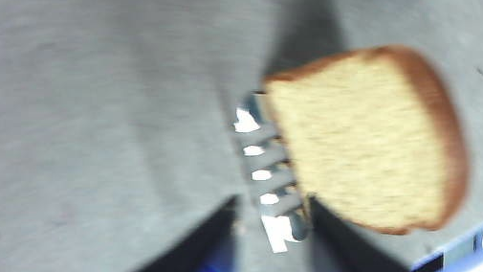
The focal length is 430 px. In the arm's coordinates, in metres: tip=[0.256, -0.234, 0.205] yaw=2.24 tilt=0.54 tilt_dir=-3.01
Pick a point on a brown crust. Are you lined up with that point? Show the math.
Brown crust: pixel (422, 76)
Going straight down, the gripper lands at: (194, 187)
Gap right in the picture ≈ 0.144 m
Gap up in the picture ≈ 0.076 m
Picture right, in the arm's axes = (cos(yaw), sin(yaw)) = (cos(2.24), sin(2.24)) = (-0.620, 0.784)
Picture up, in the arm's axes = (-sin(yaw), cos(yaw)) = (-0.784, -0.620)
Move = gap right × picture right + gap up × picture up = 0.144 × (-0.620, 0.784) + 0.076 × (-0.784, -0.620) = (-0.149, 0.066) m
New position = tip + move = (0.256, -0.234) + (-0.149, 0.066) = (0.107, -0.168) m
Distance to move = √((-0.149)² + 0.066²) = 0.163 m
Lined up (within 0.02 m)? 0.163 ≥ 0.02, so no
